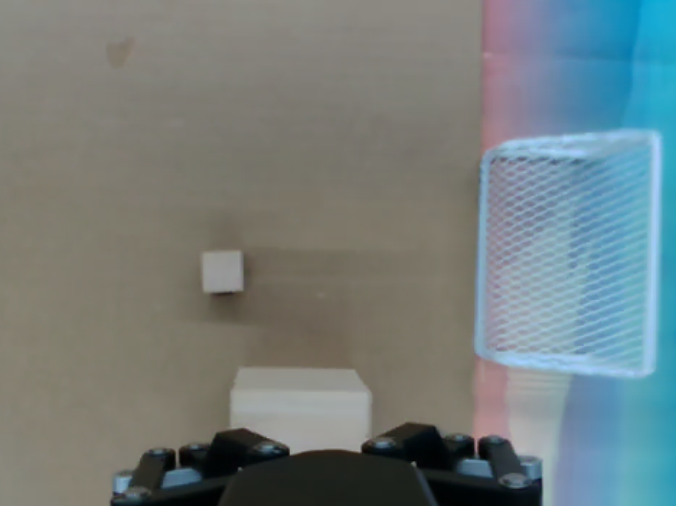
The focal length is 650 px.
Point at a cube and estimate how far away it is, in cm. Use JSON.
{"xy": [224, 271], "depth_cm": 32.0}
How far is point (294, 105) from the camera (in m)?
0.338
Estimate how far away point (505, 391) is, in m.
0.356
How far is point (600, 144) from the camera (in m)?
0.323
